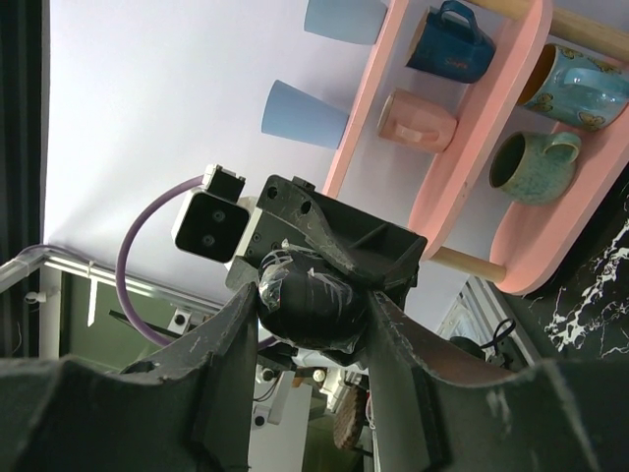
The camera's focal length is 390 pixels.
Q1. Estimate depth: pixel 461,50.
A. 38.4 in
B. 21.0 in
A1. B.

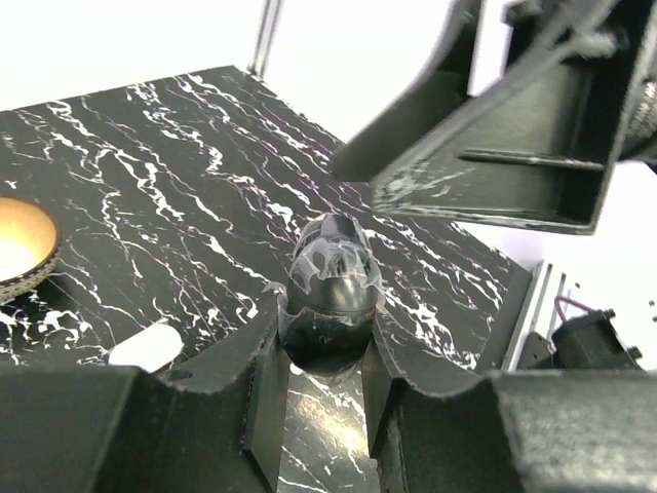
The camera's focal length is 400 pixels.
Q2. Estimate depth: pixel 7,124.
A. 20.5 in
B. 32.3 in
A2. A.

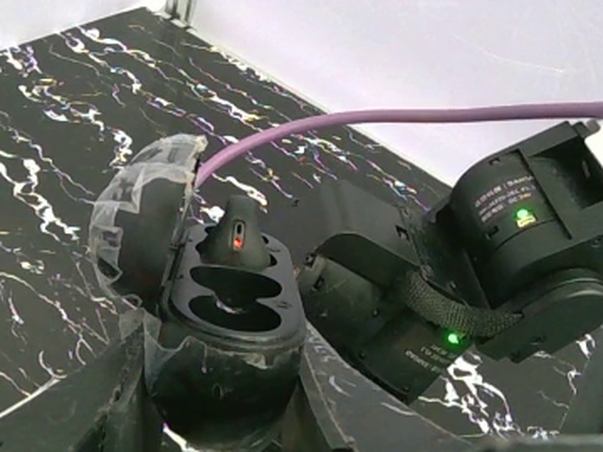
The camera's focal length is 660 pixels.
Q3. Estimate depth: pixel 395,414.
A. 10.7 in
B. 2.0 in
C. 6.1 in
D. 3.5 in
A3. D.

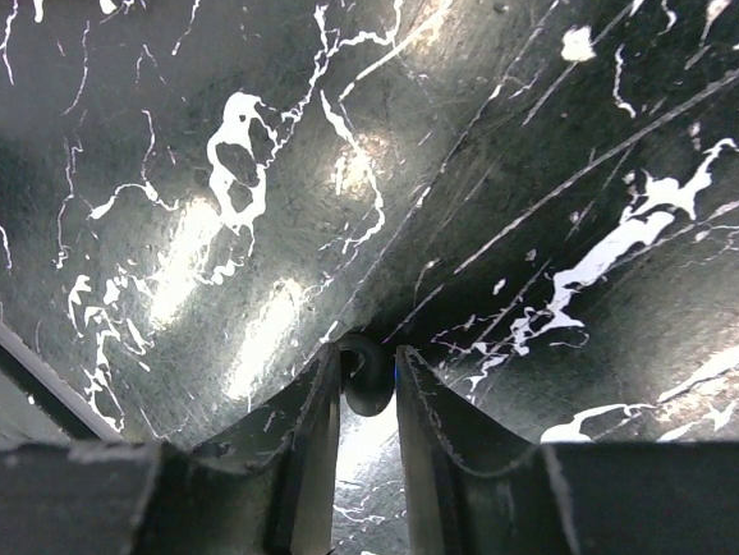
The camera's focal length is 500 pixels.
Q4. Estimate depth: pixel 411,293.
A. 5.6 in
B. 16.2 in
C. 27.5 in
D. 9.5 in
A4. A.

